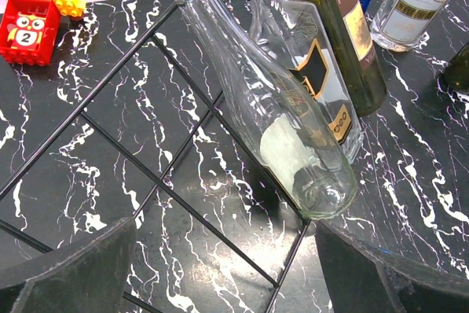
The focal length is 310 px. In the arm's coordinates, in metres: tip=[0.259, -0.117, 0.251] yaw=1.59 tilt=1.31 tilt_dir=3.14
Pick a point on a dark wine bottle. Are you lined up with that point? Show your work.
Dark wine bottle: pixel (342, 17)
Spot straight below the gripper: (210, 289)
Gap right in the picture ≈ 0.136 m
Gap up in the picture ≈ 0.276 m
Picture right, in the arm's axes = (cos(yaw), sin(yaw)) = (cos(1.59), sin(1.59)) = (-0.019, 1.000)
Picture up, in the arm's axes = (-sin(yaw), cos(yaw)) = (-1.000, -0.019)
Move = gap right × picture right + gap up × picture up = 0.136 × (-0.019, 1.000) + 0.276 × (-1.000, -0.019) = (-0.279, 0.131) m
Target = tip + move = (0.259, -0.117) + (-0.279, 0.131) = (-0.020, 0.014) m
Length of the move = √((-0.279)² + 0.131²) = 0.308 m
Lined up (within 0.02 m)? 0.308 ≥ 0.02, so no
